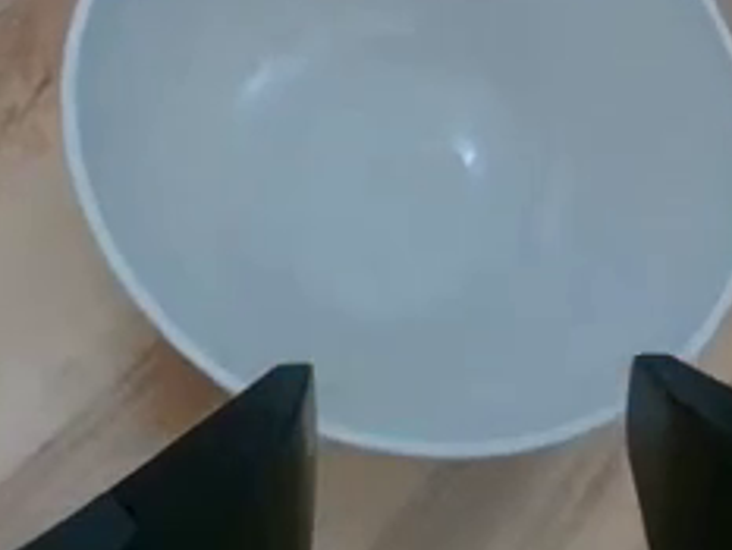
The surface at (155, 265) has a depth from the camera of 212 mm.
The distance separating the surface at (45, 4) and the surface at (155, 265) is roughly 113 mm.
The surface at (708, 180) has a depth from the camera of 231 mm.
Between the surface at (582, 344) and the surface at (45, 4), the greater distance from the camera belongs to the surface at (45, 4).
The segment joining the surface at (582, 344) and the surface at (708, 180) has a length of 47 mm.
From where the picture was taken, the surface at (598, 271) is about 247 mm away.
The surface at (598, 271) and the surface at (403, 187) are 59 mm apart.
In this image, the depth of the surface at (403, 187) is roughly 276 mm.
